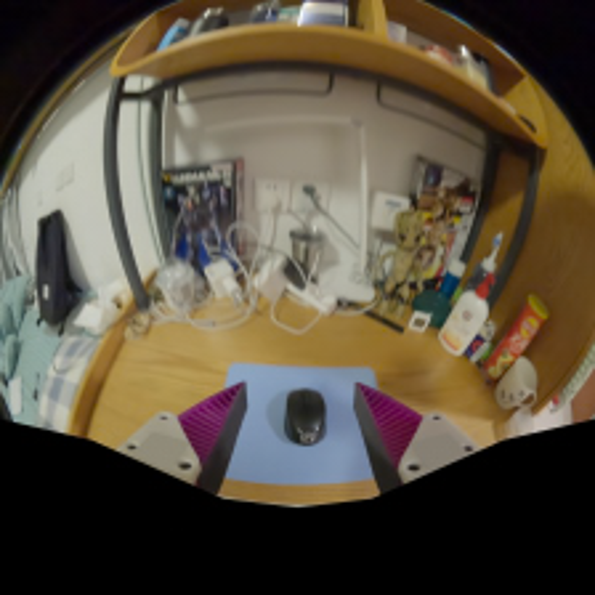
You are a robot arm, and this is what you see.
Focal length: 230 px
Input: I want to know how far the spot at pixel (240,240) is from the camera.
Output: Around 559 millimeters.
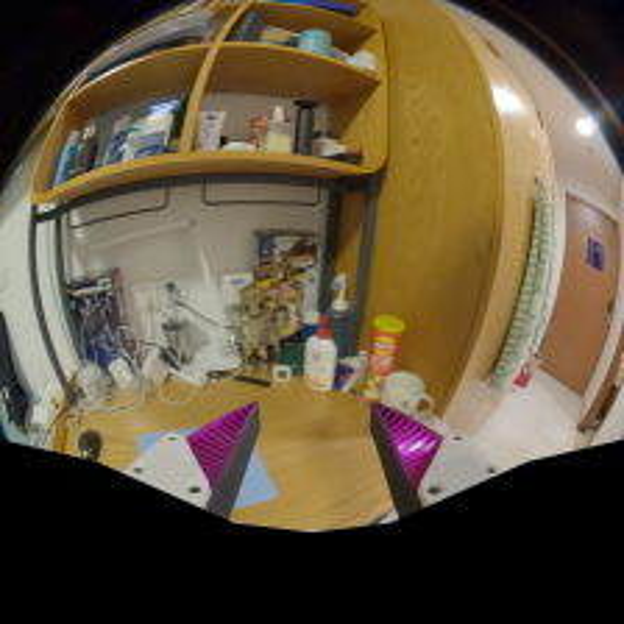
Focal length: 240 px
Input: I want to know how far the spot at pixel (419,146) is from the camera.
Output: Around 397 millimeters.
